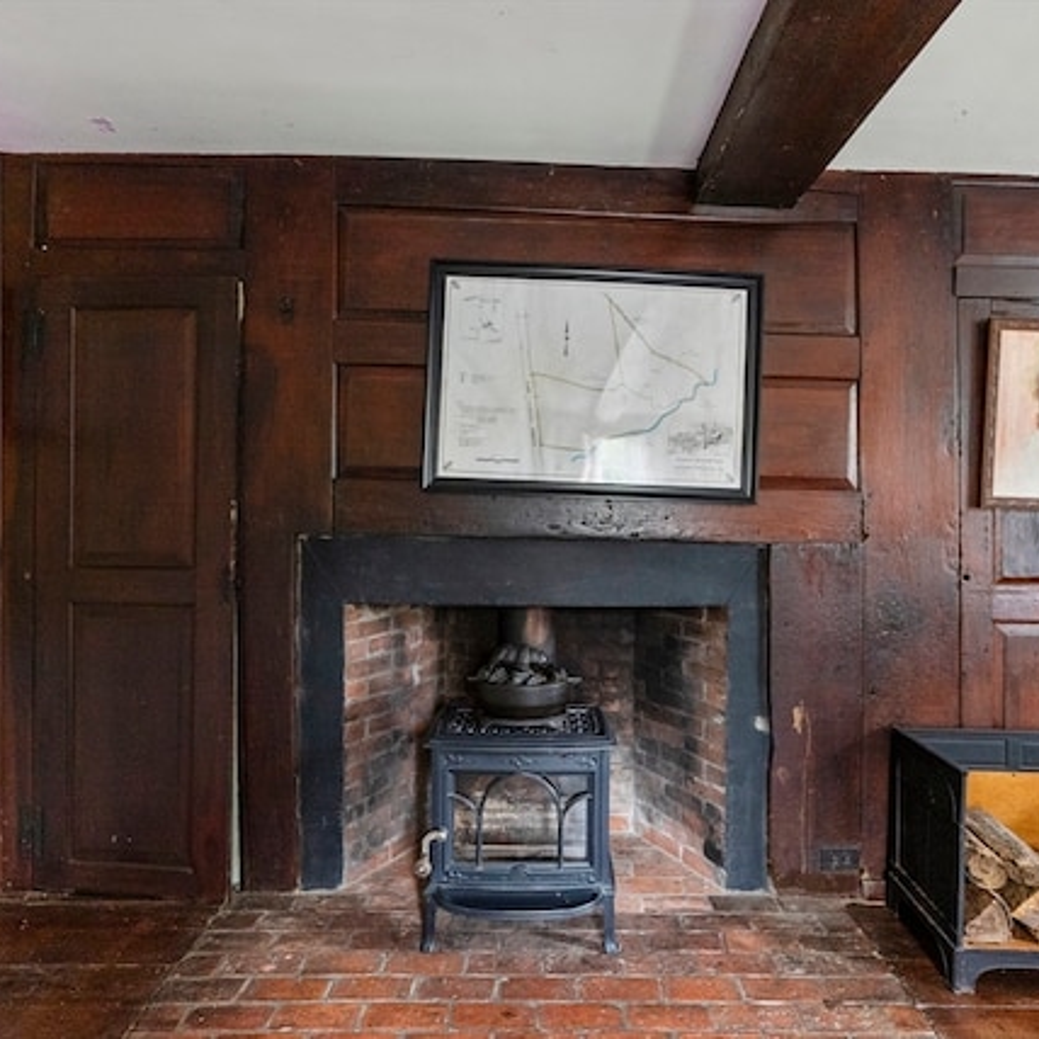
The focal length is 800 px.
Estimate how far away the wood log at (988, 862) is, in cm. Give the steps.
Endpoints: (963, 840), (1007, 882)
Actual size: about 16.0 cm
Apparent size = sqrt((1007 - 963)^2 + (882 - 840)^2) = 61 px
Depth = focal length * actual size / apparent size = 800 * 16.0 / 61 = 209.8 cm
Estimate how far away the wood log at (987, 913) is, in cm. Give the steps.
Endpoints: (976, 885), (976, 944)
Actual size: about 14.9 cm
Apparent size = 944 - 885 = 59 px
Depth = focal length * actual size / apparent size = 800 * 14.9 / 59 = 202.0 cm
